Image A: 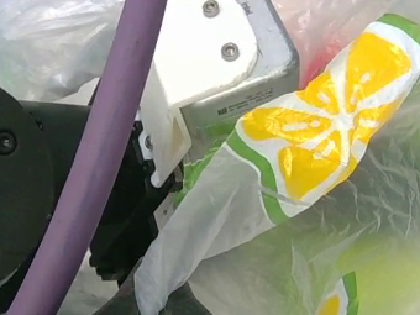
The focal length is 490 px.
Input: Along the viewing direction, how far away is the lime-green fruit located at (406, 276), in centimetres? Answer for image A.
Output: approximately 30.6 cm
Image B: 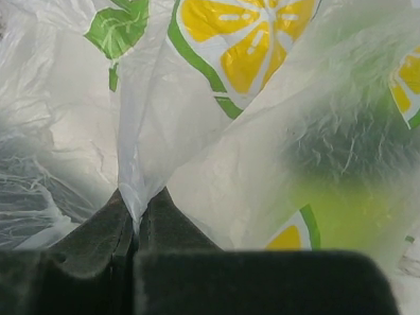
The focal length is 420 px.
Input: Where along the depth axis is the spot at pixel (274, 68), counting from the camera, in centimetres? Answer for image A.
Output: approximately 16.2 cm
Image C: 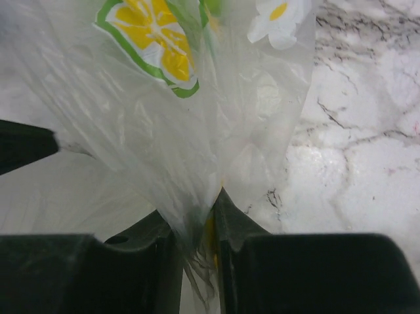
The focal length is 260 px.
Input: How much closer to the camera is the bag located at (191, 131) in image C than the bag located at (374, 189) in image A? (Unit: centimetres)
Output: 12.8 cm
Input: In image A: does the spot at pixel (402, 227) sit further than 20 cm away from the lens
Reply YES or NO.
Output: YES
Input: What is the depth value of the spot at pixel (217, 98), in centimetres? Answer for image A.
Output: approximately 15.8 cm
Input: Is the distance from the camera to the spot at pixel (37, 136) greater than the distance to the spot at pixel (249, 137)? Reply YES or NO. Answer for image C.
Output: NO
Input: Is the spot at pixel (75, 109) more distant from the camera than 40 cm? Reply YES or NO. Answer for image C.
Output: NO
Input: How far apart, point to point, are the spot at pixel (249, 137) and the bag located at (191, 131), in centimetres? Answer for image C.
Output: approximately 4.1 cm
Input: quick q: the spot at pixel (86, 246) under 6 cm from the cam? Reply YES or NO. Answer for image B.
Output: NO
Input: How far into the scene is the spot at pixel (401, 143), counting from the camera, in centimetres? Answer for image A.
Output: approximately 31.0 cm
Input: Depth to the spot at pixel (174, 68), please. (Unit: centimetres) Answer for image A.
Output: approximately 15.6 cm
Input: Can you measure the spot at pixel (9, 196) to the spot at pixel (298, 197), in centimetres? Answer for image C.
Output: approximately 21.7 cm
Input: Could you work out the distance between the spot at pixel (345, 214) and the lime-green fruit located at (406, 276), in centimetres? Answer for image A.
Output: approximately 5.6 cm
